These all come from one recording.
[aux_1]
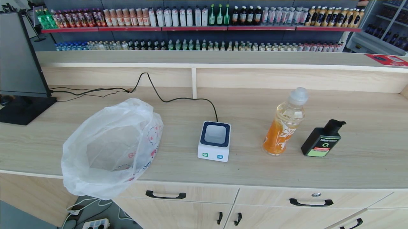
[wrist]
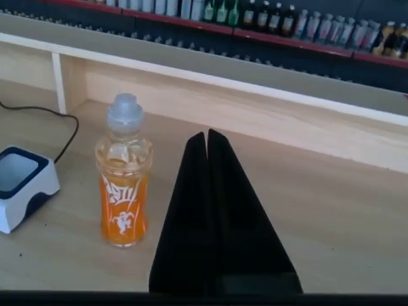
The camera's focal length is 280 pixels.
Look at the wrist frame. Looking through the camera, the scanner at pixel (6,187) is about 39 cm away.
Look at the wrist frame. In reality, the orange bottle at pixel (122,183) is 6 cm wide.
